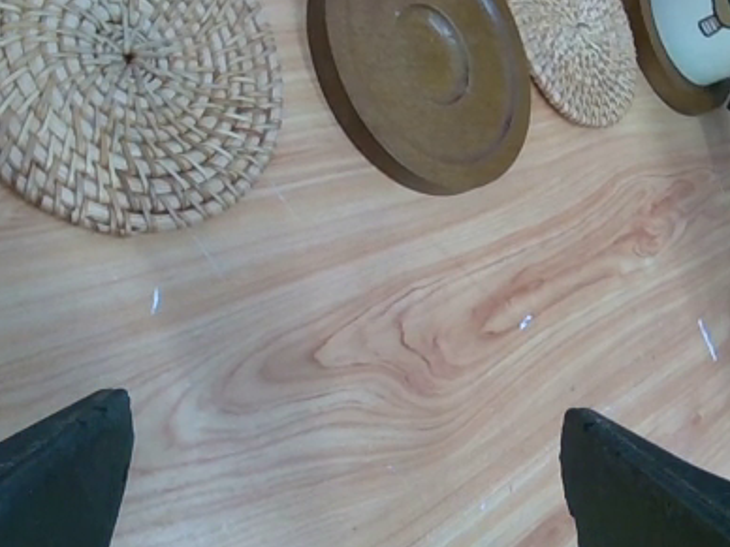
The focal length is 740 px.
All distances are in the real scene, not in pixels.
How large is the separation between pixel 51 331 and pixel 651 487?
15.2 cm

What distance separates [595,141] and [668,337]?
0.357ft

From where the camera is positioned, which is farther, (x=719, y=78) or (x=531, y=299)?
(x=719, y=78)

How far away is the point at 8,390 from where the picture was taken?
182 mm

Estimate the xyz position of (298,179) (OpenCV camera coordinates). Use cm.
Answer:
(-2.3, -3.2, 25.2)

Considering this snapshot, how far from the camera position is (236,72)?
9.35 inches

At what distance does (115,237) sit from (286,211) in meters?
0.060

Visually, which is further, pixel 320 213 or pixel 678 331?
pixel 678 331

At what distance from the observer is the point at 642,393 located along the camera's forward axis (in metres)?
0.360

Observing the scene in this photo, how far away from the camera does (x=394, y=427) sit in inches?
10.18

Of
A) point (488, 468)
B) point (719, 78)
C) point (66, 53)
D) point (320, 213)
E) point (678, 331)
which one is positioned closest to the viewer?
point (66, 53)

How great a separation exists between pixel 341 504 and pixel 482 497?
2.69 inches

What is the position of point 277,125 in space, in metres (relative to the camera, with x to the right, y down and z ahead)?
(-0.029, -0.048, 0.244)

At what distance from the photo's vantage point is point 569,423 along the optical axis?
145mm

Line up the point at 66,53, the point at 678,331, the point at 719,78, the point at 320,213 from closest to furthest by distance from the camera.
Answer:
the point at 66,53 < the point at 320,213 < the point at 678,331 < the point at 719,78

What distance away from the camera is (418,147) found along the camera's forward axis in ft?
0.915

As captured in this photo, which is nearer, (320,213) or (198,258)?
(198,258)

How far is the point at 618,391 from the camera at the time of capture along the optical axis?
34.8 centimetres

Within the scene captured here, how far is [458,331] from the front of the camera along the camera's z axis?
28.7 centimetres

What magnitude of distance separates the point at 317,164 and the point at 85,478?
6.21 inches

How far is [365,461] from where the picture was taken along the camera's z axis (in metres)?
0.248

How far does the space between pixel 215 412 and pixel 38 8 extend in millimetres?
122

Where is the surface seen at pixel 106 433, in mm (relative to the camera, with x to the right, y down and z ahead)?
(-47, 29, 132)
